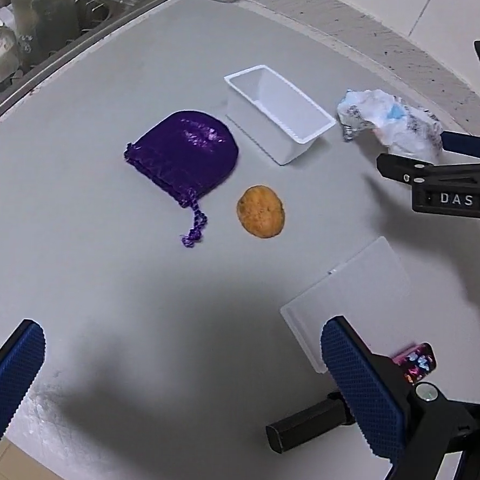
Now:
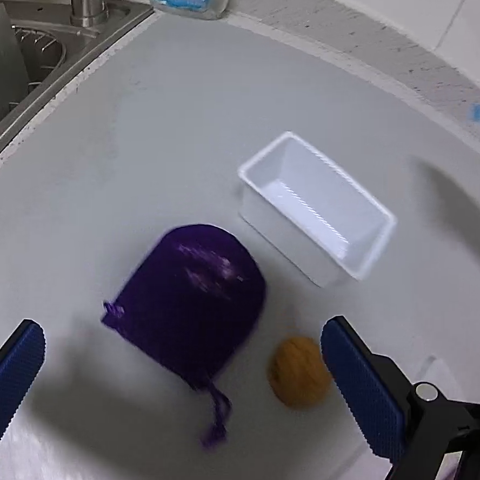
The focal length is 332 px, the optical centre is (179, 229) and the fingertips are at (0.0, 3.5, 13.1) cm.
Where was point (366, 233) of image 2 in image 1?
[314, 127]
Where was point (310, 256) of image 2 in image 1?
[272, 136]
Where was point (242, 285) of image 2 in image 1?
[222, 144]
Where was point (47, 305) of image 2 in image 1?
[85, 160]
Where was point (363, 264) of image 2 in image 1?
[308, 137]
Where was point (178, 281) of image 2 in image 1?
[179, 137]
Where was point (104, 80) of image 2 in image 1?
[140, 33]
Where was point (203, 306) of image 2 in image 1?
[193, 153]
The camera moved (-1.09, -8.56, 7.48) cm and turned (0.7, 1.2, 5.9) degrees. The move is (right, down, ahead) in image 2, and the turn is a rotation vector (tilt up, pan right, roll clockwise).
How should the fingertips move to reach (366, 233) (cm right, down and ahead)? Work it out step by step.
Same point in image 1: (314, 127)
Lens distortion: too large to triangulate
Depth by eye ≈ 17.0 cm
Right of the camera ≈ 10.8 cm
Down from the camera ≈ 0.3 cm
Offset = (right, down, depth) - fingertips = (10.8, 0.3, 17.0) - (0.0, 3.5, 13.1) = (10.8, -3.2, 3.9) cm
Would the fingertips close on that exact spot? no
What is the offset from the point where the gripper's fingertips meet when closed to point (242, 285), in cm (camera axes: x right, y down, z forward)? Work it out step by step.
Same point in image 1: (222, 144)
Lens distortion: small
With the camera's turn undone = (222, 144) rotated by (-0.7, -1.2, -5.9) degrees = (206, 145)
Shift in y = 145 - 285 = -140 px
Pixels from centre = 145 - 229 = -84 px
Depth = (focal length × move down - pixels from centre × move ahead) / shift = (332 × (-8.56) - (-84) × 7.48) / (-140) = (-2841.92 - (-628.32)) / (-140) = -2213.6 / (-140) = 15.8 cm
Right of the camera = (x - centre x) × depth / focal length = (242 - 179) × 15.8 / 332 = 3.0 cm
Down from the camera = (y - centre y) × depth / focal length = (285 - 229) × 15.8 / 332 = 2.7 cm
Offset = (right, down, depth) - fingertips = (3.0, 2.7, 15.8) - (0.0, 3.5, 13.1) = (3.0, -0.8, 2.7) cm
Would the fingertips close on that exact spot? no
